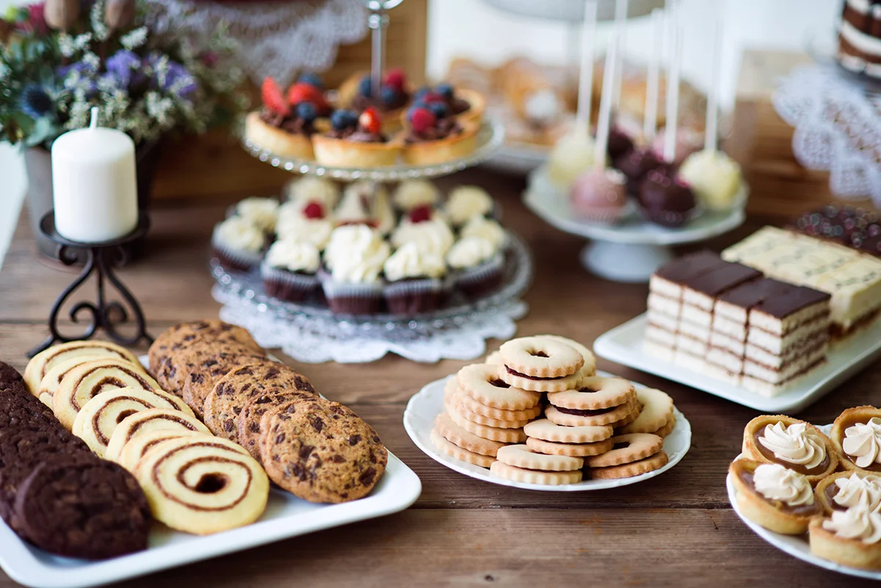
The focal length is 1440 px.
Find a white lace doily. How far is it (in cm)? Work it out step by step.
Position in the image: (375, 339)
Opposite edges: (222, 318), (510, 336)
Size in pixels = √((510 - 222)² + (336 - 318)²) = 289 px
Physical size ≈ 28.0 cm
Distance from the camera = focal length · physical size / size in pixels = 1440 · 28.0 / 289 = 139.5 cm
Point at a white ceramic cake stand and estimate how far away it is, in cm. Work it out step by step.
Position in the image: (627, 235)
Opposite edges: (523, 202), (741, 222)
Size in pixels = √((741 - 523)² + (222 - 202)²) = 219 px
Physical size ≈ 23.7 cm
Distance from the camera = focal length · physical size / size in pixels = 1440 · 23.7 / 219 = 155.8 cm
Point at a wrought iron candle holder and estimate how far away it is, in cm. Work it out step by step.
Position in the image: (105, 274)
Opposite edges: (92, 243), (110, 338)
Size in pixels = √((110 - 92)² + (338 - 243)²) = 97 px
Physical size ≈ 9.1 cm
Distance from the camera = focal length · physical size / size in pixels = 1440 · 9.1 / 97 = 135.1 cm
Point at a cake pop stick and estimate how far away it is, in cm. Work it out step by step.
Position in the image: (606, 102)
Opposite edges: (599, 169), (615, 30)
Size in pixels = √((615 - 599)² + (169 - 30)²) = 140 px
Physical size ≈ 14.8 cm
Distance from the camera = focal length · physical size / size in pixels = 1440 · 14.8 / 140 = 152.2 cm
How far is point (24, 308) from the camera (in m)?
1.431
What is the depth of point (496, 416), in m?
1.162
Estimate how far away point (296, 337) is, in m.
1.394
